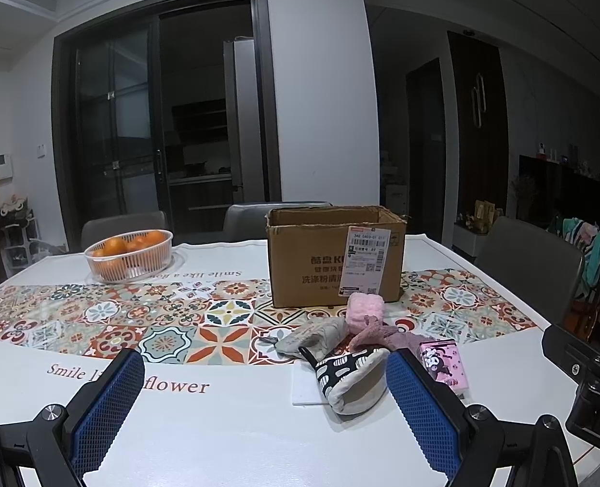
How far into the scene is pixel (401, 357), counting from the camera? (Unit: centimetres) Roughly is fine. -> 10 centimeters.
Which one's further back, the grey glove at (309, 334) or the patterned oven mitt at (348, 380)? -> It would be the grey glove.
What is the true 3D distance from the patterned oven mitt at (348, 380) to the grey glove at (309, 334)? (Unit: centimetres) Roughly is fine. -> Close to 12 centimeters.
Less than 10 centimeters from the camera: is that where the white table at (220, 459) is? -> No.
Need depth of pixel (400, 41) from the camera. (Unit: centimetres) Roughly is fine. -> 271 centimeters or so.
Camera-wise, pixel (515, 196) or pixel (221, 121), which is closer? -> Pixel (515, 196) is the nearer one.
